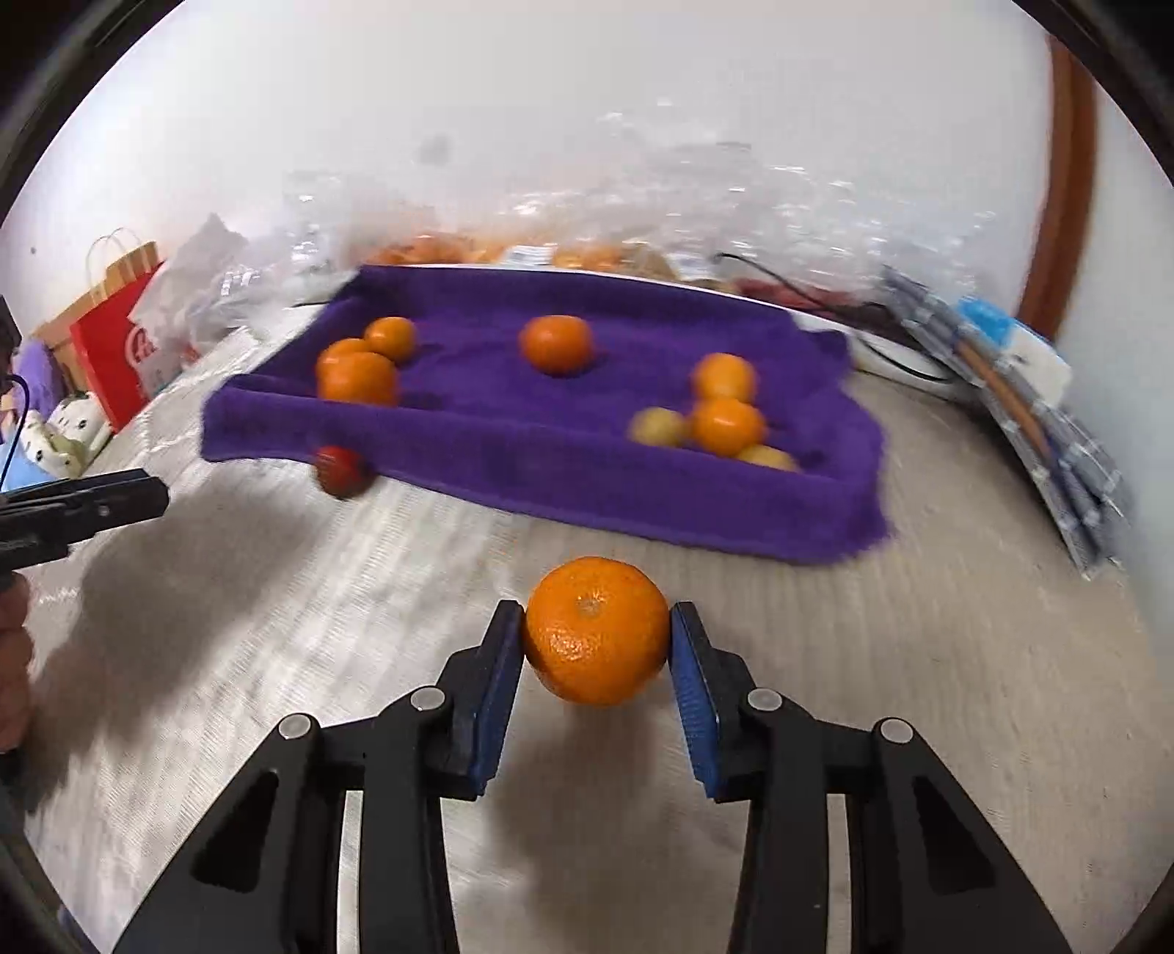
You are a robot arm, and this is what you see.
(1) Would a 2 centimetres slot accommodate the oval orange fruit @ column 596, row 617 widthwise? Answer yes or no.
Solution: no
